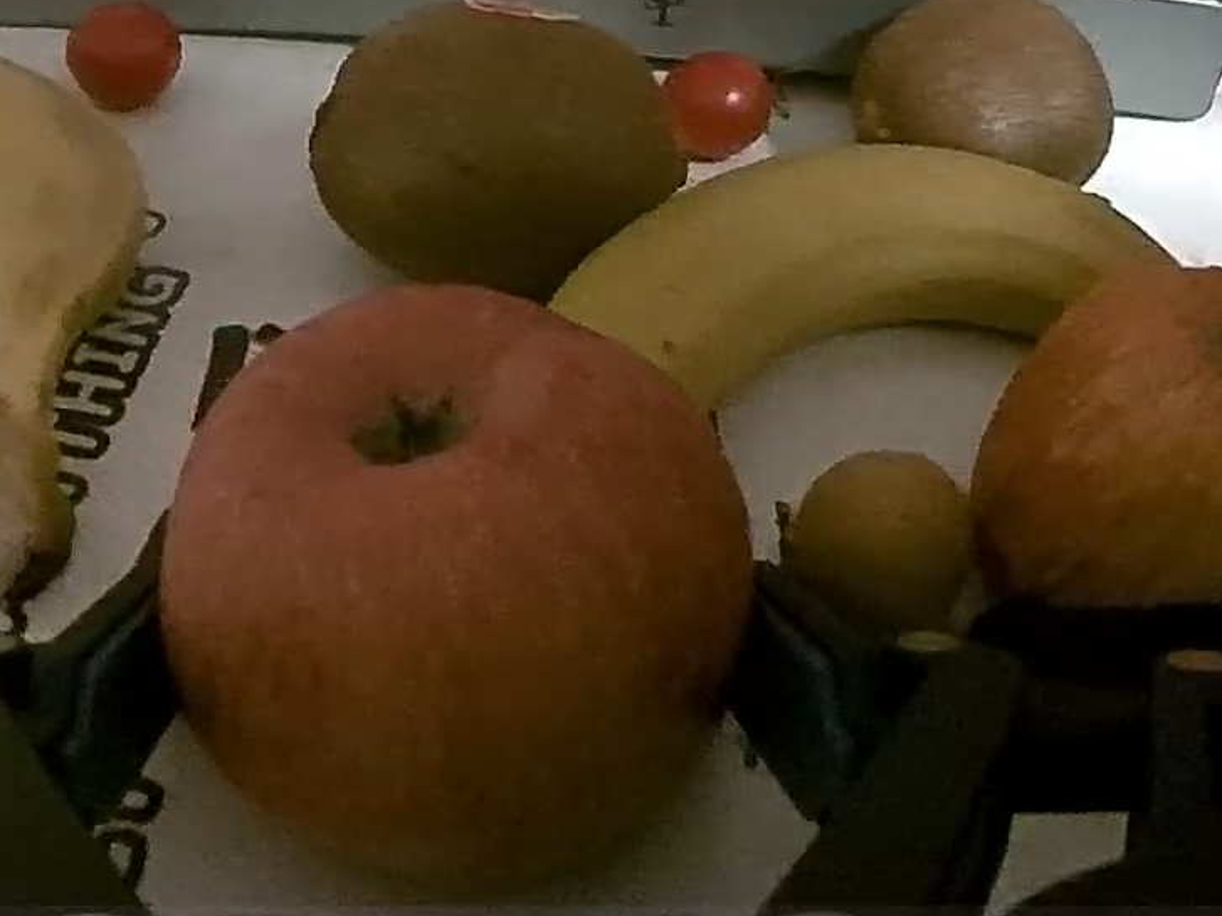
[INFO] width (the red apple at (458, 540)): 0.058 m
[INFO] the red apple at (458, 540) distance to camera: 0.111 m
